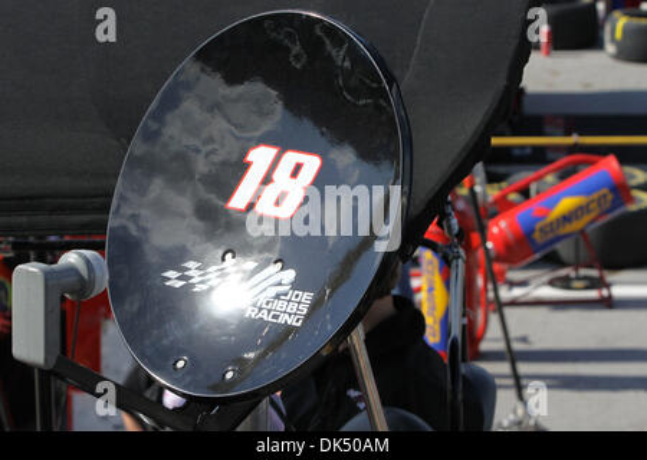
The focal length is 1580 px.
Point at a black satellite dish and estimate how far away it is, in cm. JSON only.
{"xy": [219, 199], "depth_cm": 219.3}
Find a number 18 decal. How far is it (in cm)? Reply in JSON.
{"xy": [281, 181], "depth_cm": 209.7}
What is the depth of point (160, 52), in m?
2.61
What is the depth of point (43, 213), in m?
2.68
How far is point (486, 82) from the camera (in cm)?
237.7
